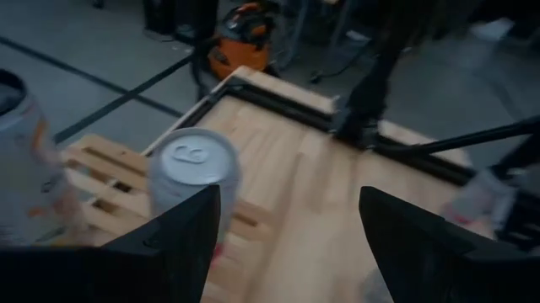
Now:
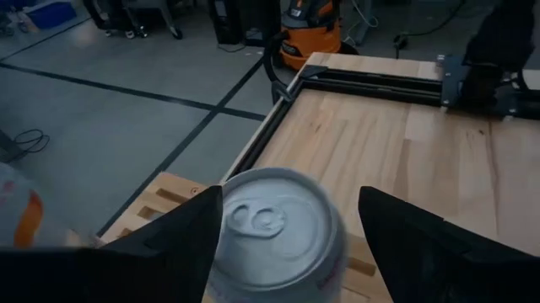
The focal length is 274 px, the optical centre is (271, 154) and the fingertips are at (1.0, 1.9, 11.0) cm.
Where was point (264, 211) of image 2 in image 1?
[197, 150]
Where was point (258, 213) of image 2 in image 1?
[192, 151]
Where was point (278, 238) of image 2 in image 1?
[202, 164]
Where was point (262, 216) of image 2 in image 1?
[195, 153]
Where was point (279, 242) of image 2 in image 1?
[202, 166]
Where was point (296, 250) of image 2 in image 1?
[212, 171]
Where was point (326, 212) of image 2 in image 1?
[232, 158]
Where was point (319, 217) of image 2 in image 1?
[228, 159]
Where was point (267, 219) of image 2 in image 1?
[198, 154]
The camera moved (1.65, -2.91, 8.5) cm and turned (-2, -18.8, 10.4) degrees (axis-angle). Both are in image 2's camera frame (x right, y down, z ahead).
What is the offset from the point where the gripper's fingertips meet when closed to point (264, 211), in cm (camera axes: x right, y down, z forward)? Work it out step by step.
Same point in image 1: (197, 150)
Lens distortion: small
With the camera's turn undone = (197, 150) rotated by (2, 18.8, -10.4) degrees = (288, 146)
Disparity in y = 146 - 211 = -65 px
Pixels from centre = 146 - 154 = -8 px
Depth = (focal length · move down - pixels from centre · move ahead) / disparity = (274 · (-2.91) - (-8) · 8.5) / (-65) = (-797.34 - (-68)) / (-65) = -729.34 / (-65) = 11.2 cm
Right of the camera = (x - centre x) · depth / focal length = (264 - 271) · 11.2 / 274 = -0.3 cm
Down from the camera = (y - centre y) · depth / focal length = (211 - 154) · 11.2 / 274 = 2.3 cm
From the fingertips = (right, down, depth) - fingertips = (-0.3, 2.3, 11.2) - (1.0, 1.9, 11.0) = (-1.3, 0.4, 0.2) cm
Between the fingers? yes
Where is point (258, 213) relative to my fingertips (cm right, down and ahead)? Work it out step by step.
Same point in image 1: (192, 151)
Lens distortion: small
With the camera's turn undone = (192, 151) rotated by (2, 18.8, -10.4) degrees = (283, 147)
Disparity in y = 147 - 213 = -66 px
Pixels from centre = 147 - 154 = -7 px
Depth = (focal length · move down - pixels from centre · move ahead) / disparity = (274 · (-2.91) - (-7) · 8.5) / (-66) = (-797.34 - (-59.5)) / (-66) = -737.84 / (-66) = 11.2 cm
Right of the camera = (x - centre x) · depth / focal length = (258 - 271) · 11.2 / 274 = -0.5 cm
Down from the camera = (y - centre y) · depth / focal length = (213 - 154) · 11.2 / 274 = 2.4 cm
From the fingertips = (right, down, depth) - fingertips = (-0.5, 2.4, 11.2) - (1.0, 1.9, 11.0) = (-1.5, 0.5, 0.2) cm
Between the fingers? yes
